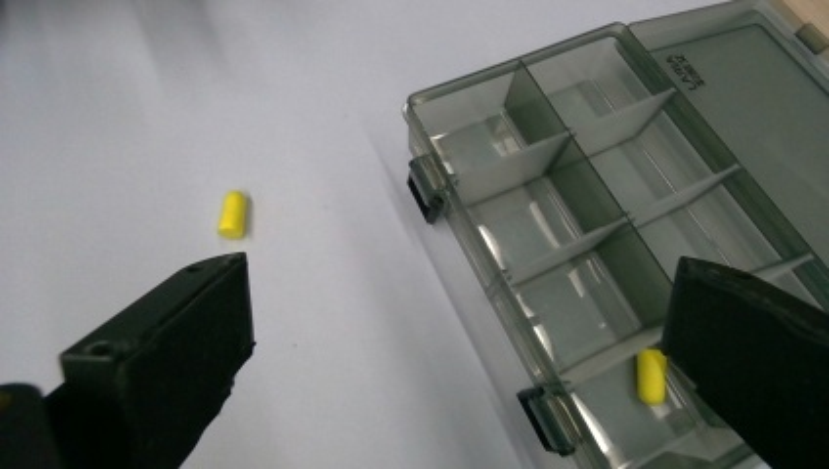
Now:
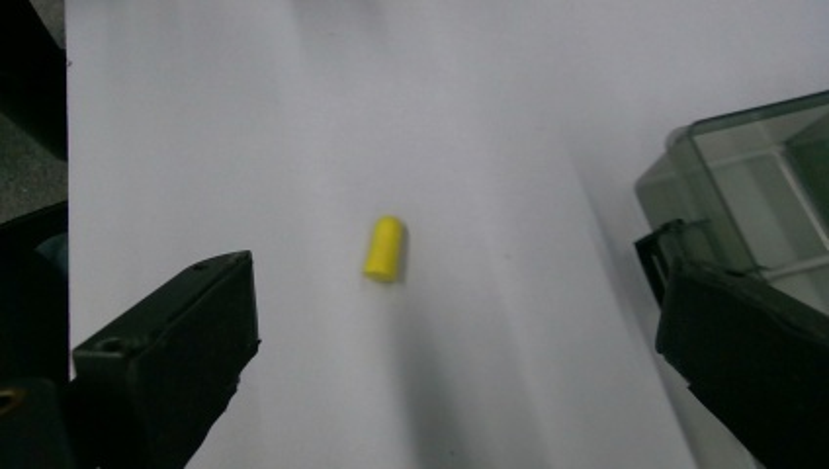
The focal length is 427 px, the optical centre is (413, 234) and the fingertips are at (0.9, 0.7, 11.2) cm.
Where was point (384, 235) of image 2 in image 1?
[232, 203]
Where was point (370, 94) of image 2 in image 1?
[216, 108]
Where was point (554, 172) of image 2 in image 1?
[355, 146]
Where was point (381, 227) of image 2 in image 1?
[229, 198]
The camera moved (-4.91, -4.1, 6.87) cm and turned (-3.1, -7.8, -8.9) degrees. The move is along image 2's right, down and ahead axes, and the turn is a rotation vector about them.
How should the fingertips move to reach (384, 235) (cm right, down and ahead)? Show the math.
In image 1: (232, 203)
Lens distortion: small
With the camera's turn undone = (232, 203) rotated by (3.1, 7.8, 8.9) degrees = (304, 159)
Parallax in x = 304 - 384 = -80 px
Pixels from centre = 304 - 413 = -109 px
Depth = (focal length · move right - pixels from centre · move ahead) / parallax = (427 · (-4.91) - (-109) · 6.87) / (-80) = (-2096.57 - (-748.83)) / (-80) = -1347.74 / (-80) = 16.8 cm
Right of the camera = (x - centre x) · depth / focal length = (384 - 413) · 16.8 / 427 = -1.1 cm
Down from the camera = (y - centre y) · depth / focal length = (235 - 234) · 16.8 / 427 = 0.0 cm
Offset = (right, down, depth) - fingertips = (-1.1, 0.0, 16.8) - (0.9, 0.7, 11.2) = (-2.0, -0.7, 5.6) cm
If I closed now, would that point be between the fingertips? no
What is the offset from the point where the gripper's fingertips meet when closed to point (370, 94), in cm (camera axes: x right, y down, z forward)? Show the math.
In image 1: (216, 108)
Lens distortion: small
With the camera's turn undone = (216, 108) rotated by (3.1, 7.8, 8.9) degrees = (302, 65)
Parallax in x = 302 - 370 = -68 px
Pixels from centre = 302 - 413 = -111 px
Depth = (focal length · move right - pixels from centre · move ahead) / parallax = (427 · (-4.91) - (-111) · 6.87) / (-68) = (-2096.57 - (-762.57)) / (-68) = -1334 / (-68) = 19.6 cm
Right of the camera = (x - centre x) · depth / focal length = (370 - 413) · 19.6 / 427 = -2.0 cm
Down from the camera = (y - centre y) · depth / focal length = (94 - 234) · 19.6 / 427 = -6.4 cm
Offset = (right, down, depth) - fingertips = (-2.0, -6.4, 19.6) - (0.9, 0.7, 11.2) = (-2.9, -7.1, 8.4) cm
If I closed now, would that point be between the fingertips? no
